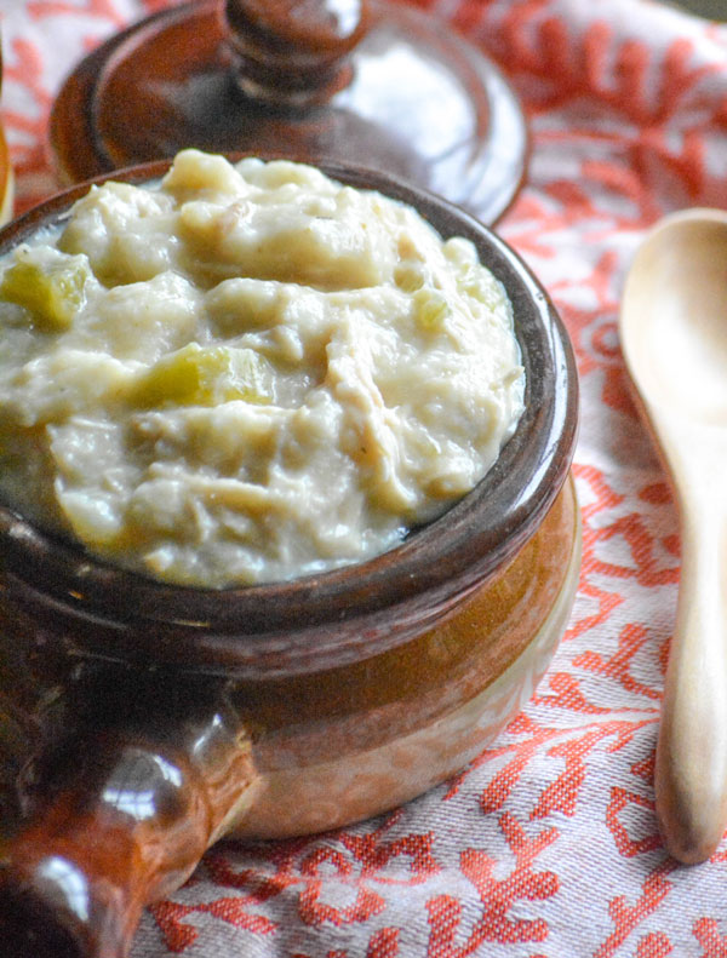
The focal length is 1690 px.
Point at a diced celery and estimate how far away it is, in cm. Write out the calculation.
Location: (205, 378)
Edges: (137, 385), (269, 372)
Size in the image = √((269 − 137)² + (385 − 372)²) = 133 px
Physical size ≈ 2.4 cm
Depth = focal length × physical size ÷ size in the image = 1690 × 2.4 ÷ 133 = 30.5 cm
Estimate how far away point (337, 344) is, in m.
0.311
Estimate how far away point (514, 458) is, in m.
0.315
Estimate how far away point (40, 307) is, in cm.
31.7
